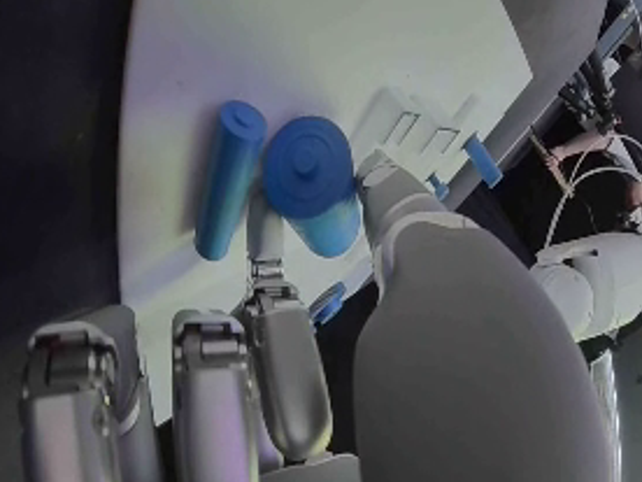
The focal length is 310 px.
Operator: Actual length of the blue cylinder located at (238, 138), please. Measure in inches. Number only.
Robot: 1.9
